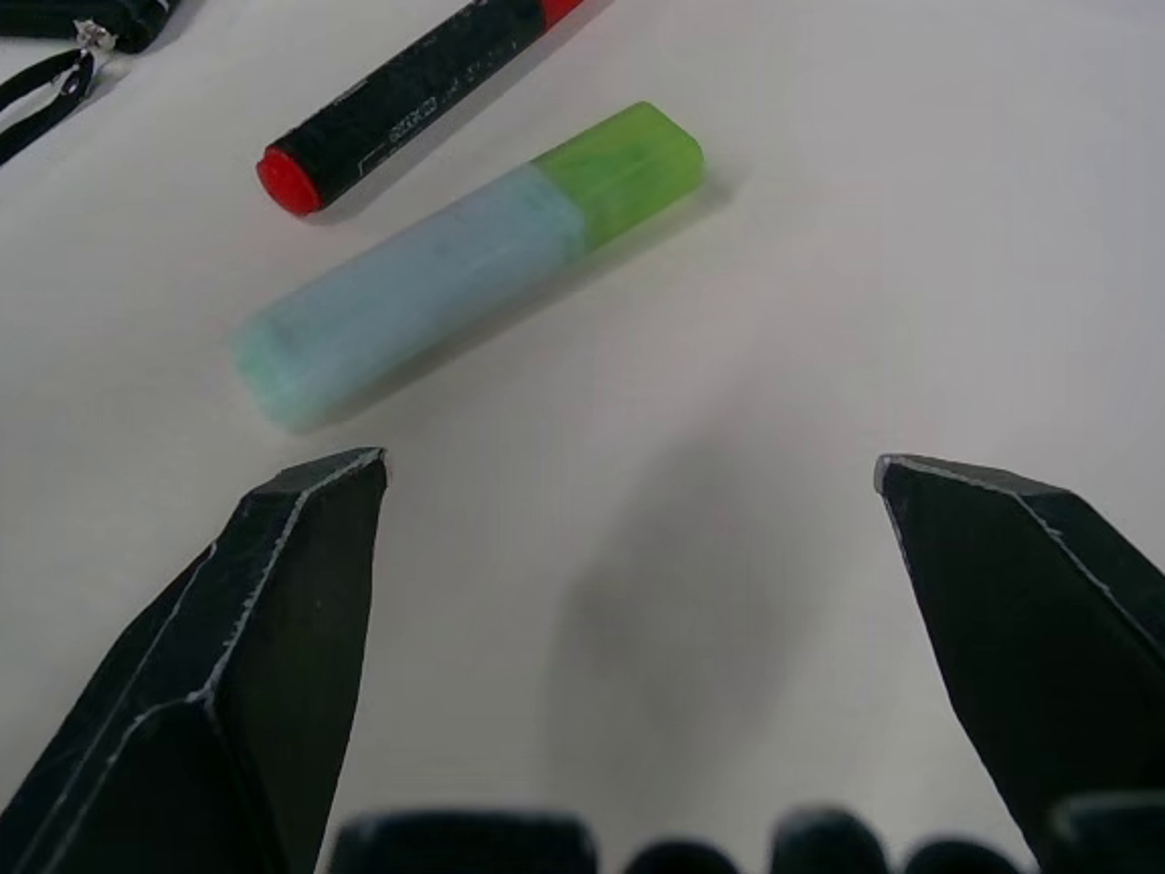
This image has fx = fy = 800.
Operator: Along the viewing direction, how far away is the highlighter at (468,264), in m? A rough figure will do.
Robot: It's 0.18 m away.
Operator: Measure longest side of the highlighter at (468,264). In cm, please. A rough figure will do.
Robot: Around 12 cm, longest side.
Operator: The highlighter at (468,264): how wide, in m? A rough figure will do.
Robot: Close to 0.03 m.
